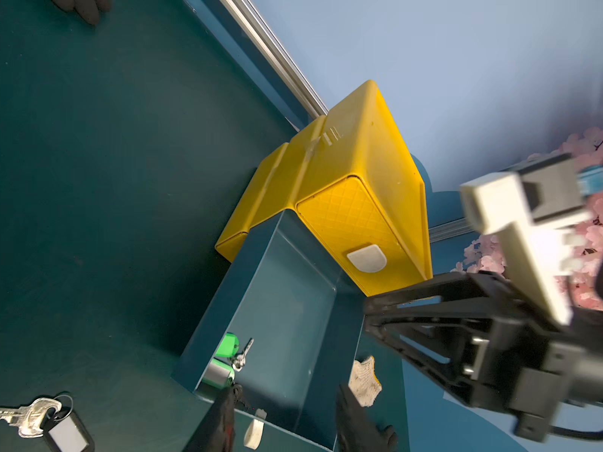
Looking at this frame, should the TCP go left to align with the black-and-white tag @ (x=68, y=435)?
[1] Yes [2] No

[1]

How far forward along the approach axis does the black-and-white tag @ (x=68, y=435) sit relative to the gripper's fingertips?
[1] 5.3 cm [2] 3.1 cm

[1]

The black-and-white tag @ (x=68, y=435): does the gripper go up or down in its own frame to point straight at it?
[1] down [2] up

[1]

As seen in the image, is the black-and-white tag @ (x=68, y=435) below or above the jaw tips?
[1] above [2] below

[2]

